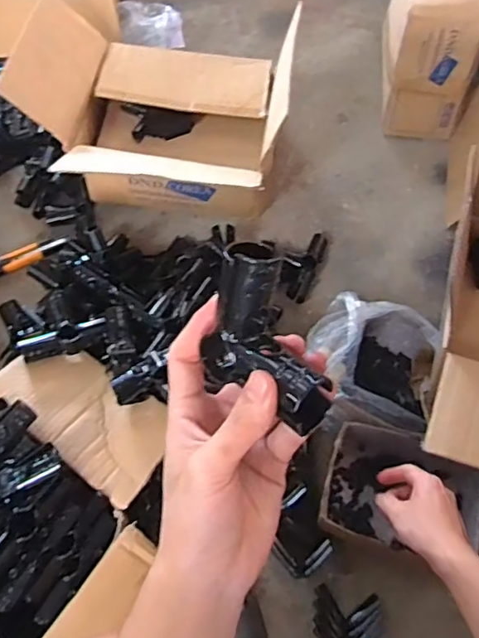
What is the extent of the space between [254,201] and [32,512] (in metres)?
0.625

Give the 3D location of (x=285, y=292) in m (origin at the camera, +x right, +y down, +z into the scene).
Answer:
(0.081, -0.046, 0.977)

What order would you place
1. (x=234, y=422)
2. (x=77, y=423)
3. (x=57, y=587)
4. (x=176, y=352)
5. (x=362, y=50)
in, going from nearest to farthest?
(x=234, y=422) → (x=176, y=352) → (x=57, y=587) → (x=77, y=423) → (x=362, y=50)

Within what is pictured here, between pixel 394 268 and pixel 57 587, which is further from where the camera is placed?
pixel 394 268

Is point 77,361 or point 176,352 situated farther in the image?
point 77,361

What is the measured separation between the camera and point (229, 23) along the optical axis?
4.322 feet

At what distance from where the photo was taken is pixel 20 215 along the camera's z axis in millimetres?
1086

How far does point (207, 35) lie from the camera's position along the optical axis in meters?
1.310

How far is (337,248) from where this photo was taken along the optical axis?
999mm

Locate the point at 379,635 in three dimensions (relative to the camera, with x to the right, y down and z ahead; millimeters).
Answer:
(184, 414, 740)

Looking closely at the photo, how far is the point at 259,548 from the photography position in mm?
327

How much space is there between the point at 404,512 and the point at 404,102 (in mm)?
780

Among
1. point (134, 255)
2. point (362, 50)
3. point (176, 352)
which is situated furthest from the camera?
point (362, 50)

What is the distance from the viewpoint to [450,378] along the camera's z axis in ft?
2.341

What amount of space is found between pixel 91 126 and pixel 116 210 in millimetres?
156

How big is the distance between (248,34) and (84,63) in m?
0.466

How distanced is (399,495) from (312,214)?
567mm

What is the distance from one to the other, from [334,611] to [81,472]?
0.378 metres

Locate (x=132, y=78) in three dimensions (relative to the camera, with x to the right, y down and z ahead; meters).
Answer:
(-0.198, -0.447, 1.041)

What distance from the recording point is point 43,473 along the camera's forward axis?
2.214 feet

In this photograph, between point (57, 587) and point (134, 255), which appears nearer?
point (57, 587)

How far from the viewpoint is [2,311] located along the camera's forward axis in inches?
34.80

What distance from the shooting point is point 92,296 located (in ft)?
2.857
